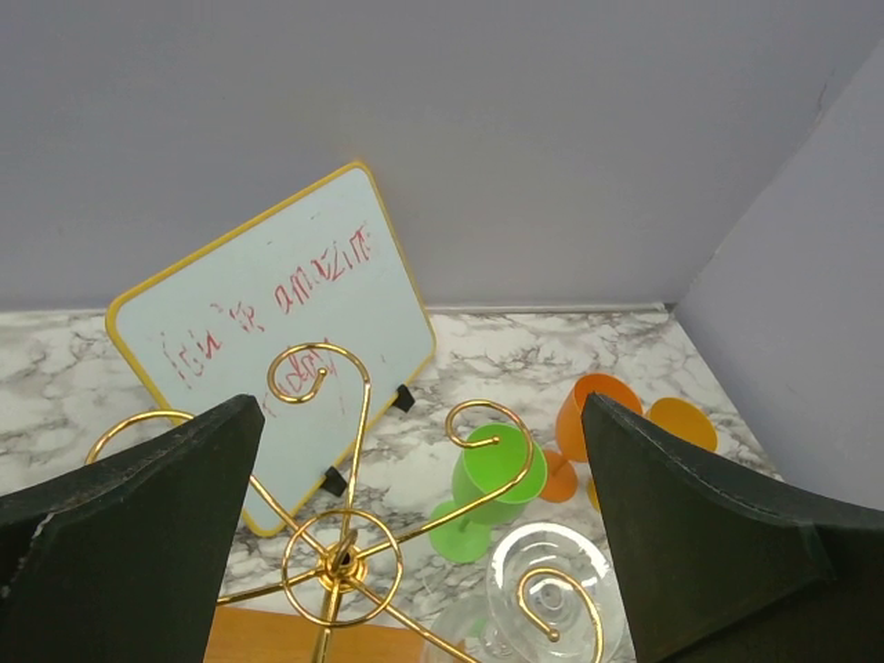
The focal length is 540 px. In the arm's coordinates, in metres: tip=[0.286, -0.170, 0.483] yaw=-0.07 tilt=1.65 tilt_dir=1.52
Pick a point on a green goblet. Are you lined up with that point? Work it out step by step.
Green goblet: at (484, 468)
Where the gripper would land if lowered straight down: (351, 597)
Offset right in the image: about 0.129 m
Offset up in the image: about 0.190 m
Image right, in the arm's axes = (cos(yaw), sin(yaw)) = (cos(-0.07), sin(-0.07)) = (0.998, -0.070)
Image up, in the arm's axes = (-sin(yaw), cos(yaw)) = (0.070, 0.998)
Move = offset right * image right + offset up * image up = 0.129 * (0.998, -0.070) + 0.190 * (0.070, 0.998) = (0.142, 0.181) m
Target = tip + move = (0.286, -0.170) + (0.142, 0.181) = (0.428, 0.011) m
Length of the move = sqrt(0.142^2 + 0.181^2) = 0.230 m
Lined up (within 0.02 m)? 0.230 >= 0.02, so no
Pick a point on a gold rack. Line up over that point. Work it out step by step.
Gold rack: at (341, 565)
Where the gripper would land if lowered straight down: (351, 597)
Offset right in the image: about -0.008 m
Offset up in the image: about 0.011 m
Image right, in the arm's axes = (cos(yaw), sin(yaw)) = (cos(-0.07), sin(-0.07)) = (0.998, -0.070)
Image up, in the arm's axes = (-sin(yaw), cos(yaw)) = (0.070, 0.998)
Move = offset right * image right + offset up * image up = -0.008 * (0.998, -0.070) + 0.011 * (0.070, 0.998) = (-0.007, 0.012) m
Target = tip + move = (0.286, -0.170) + (-0.007, 0.012) = (0.279, -0.158) m
Length of the move = sqrt((-0.007)^2 + 0.012^2) = 0.014 m
Lined up to begin with (within 0.02 m)? 0.014 < 0.02, so yes
